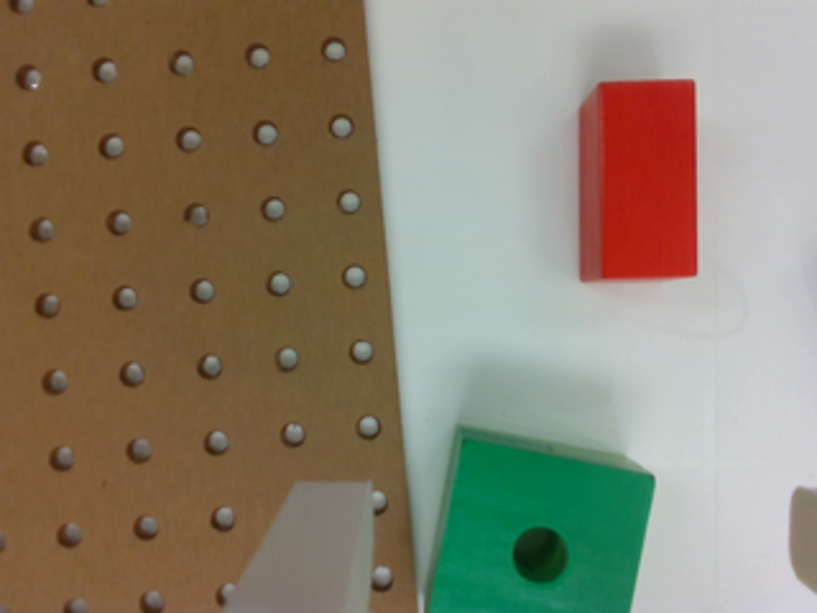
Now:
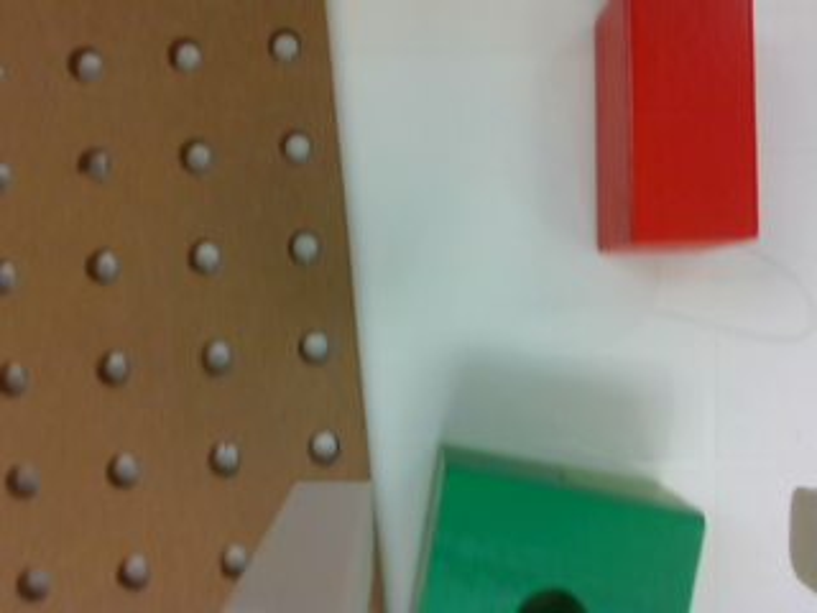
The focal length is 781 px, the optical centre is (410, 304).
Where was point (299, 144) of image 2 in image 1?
[351, 199]
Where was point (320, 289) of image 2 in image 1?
[365, 309]
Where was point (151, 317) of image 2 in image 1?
[239, 329]
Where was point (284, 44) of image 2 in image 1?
[341, 125]
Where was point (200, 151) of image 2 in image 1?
[276, 205]
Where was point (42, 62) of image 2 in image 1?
[158, 137]
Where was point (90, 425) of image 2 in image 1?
[192, 409]
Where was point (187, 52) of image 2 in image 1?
[267, 131]
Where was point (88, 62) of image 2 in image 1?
[193, 137]
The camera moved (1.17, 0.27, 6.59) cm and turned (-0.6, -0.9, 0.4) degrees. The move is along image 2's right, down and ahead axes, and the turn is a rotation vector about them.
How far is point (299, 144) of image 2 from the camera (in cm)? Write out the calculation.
Match in image 1: (351, 199)
Lens distortion: small
Corrected for the turn = (351, 199) rotated by (0.6, 0.9, -0.4) degrees = (362, 191)
Shift in x = 362 - 299 = 63 px
Pixels from centre = 362 - 410 = -48 px
Depth = (focal length * move right - pixels from centre * move ahead) / shift = (781 * 1.17 - (-48) * 6.59) / 63 = (913.77 - (-316.32)) / 63 = 1230.09 / 63 = 19.5 cm
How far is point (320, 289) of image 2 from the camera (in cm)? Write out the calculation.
Match in image 1: (365, 309)
Lens distortion: small
Corrected for the turn = (365, 309) rotated by (0.6, 0.9, -0.4) degrees = (377, 301)
Shift in x = 377 - 320 = 57 px
Pixels from centre = 377 - 410 = -33 px
Depth = (focal length * move right - pixels from centre * move ahead) / shift = (781 * 1.17 - (-33) * 6.59) / 57 = (913.77 - (-217.47)) / 57 = 1131.24 / 57 = 19.8 cm
